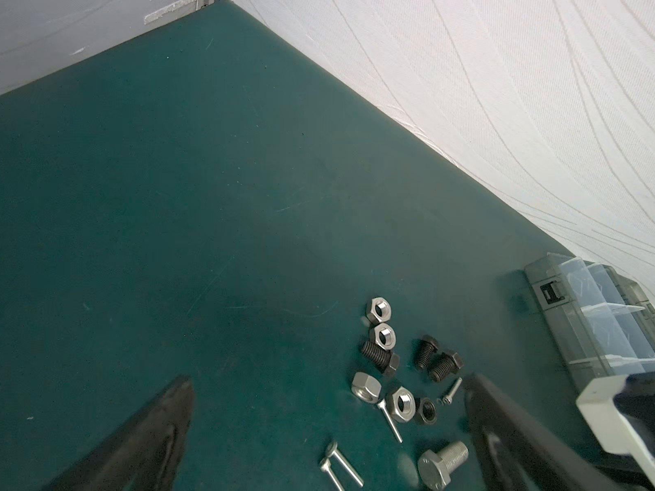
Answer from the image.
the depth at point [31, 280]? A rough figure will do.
About 19 centimetres from the camera.

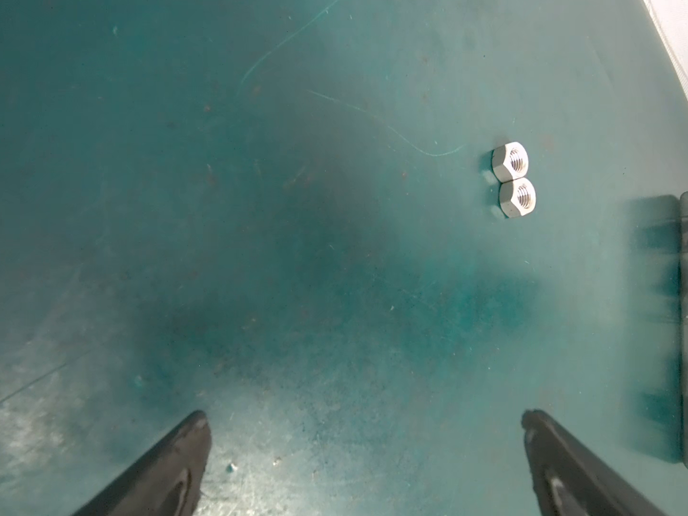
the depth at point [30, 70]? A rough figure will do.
About 12 centimetres from the camera.

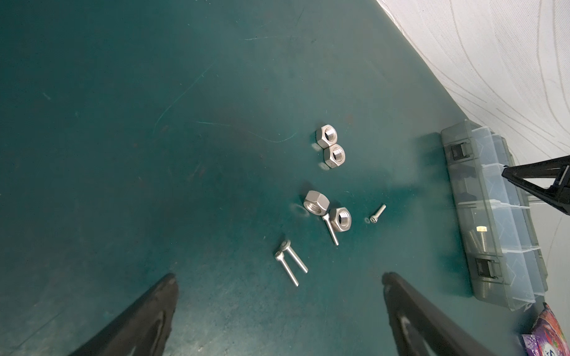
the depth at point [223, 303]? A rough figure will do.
About 16 centimetres from the camera.

